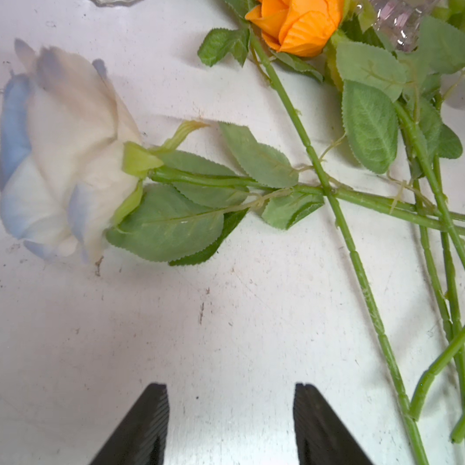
If the gripper always grabs whichever remaining object is closest to the camera, would it grab the white-blue rose at pixel (62,159) earlier than the orange rose at pixel (300,13)?
Answer: Yes
If I stand where the camera is, which way do I move my hand to go from the orange rose at pixel (300,13) to the white-blue rose at pixel (62,159), left or right?
Answer: Left
Would the orange rose at pixel (300,13) have to move leftward in the image to sit directly above or below the white-blue rose at pixel (62,159)?
Answer: Yes
To get the orange rose at pixel (300,13) sharp after focusing on the white-blue rose at pixel (62,159), would the focus have to move farther out?
Answer: Yes
